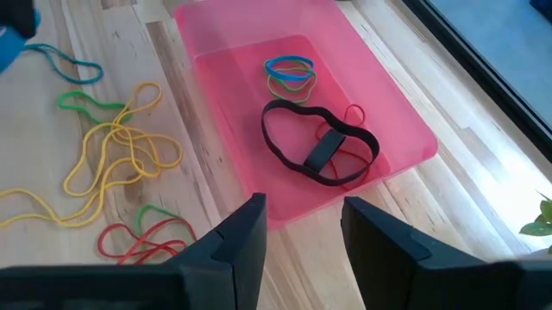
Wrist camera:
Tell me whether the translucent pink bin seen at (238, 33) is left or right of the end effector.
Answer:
Left
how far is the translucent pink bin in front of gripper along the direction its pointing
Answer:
About 0.289 metres
